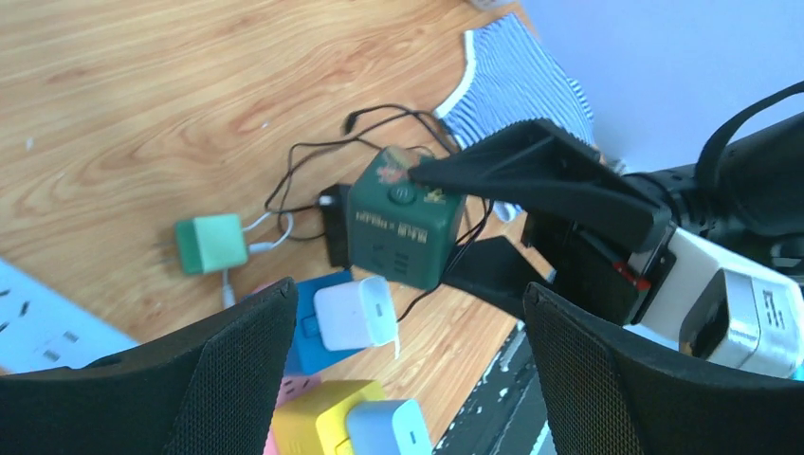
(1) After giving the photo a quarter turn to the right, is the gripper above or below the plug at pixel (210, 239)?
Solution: Below.
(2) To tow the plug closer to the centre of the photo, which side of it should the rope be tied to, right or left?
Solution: Right.
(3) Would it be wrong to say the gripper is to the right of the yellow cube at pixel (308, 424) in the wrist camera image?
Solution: No.
